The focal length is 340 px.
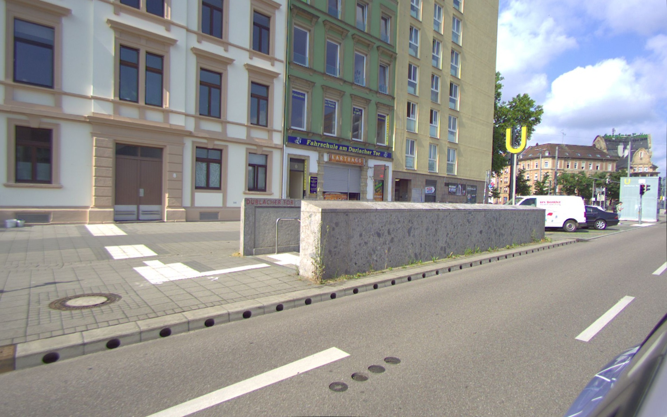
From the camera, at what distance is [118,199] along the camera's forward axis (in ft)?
45.5

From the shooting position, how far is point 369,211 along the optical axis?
678 centimetres

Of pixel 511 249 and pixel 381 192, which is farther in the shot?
pixel 381 192

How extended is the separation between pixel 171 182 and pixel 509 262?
1307 cm

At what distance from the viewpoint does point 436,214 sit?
8.36 metres

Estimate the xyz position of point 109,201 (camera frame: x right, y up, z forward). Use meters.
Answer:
(-8.71, 0.12, 13.67)

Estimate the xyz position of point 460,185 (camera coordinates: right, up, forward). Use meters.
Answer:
(11.61, 1.60, 30.58)

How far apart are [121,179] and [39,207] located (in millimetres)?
2751

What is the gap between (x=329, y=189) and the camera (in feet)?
69.5

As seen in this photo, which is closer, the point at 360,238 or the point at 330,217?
the point at 330,217

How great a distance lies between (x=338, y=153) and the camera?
69.3 feet

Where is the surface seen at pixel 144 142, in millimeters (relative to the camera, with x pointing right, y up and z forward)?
(-7590, 2431, 14175)

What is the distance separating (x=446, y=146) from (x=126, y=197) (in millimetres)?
23761

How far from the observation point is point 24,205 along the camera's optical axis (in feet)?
39.0

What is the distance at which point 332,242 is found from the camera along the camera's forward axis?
245 inches

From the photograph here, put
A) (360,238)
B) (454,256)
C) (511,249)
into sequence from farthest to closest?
(511,249), (454,256), (360,238)

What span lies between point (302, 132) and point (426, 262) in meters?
13.1

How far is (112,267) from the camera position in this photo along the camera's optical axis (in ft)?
21.9

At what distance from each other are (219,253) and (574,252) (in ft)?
35.0

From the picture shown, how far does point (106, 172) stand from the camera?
535 inches

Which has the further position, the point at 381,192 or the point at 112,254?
the point at 381,192

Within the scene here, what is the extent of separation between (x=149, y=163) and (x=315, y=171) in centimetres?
875

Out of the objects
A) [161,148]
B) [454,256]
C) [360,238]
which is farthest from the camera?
[161,148]
